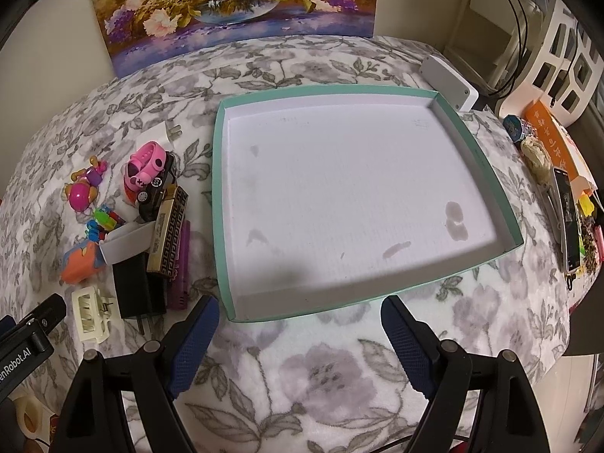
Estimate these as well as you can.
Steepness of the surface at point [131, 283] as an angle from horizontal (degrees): 8
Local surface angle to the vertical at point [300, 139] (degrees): 90
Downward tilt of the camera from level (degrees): 67
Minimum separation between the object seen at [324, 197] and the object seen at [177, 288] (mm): 31
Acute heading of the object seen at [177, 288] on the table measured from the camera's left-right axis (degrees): 87
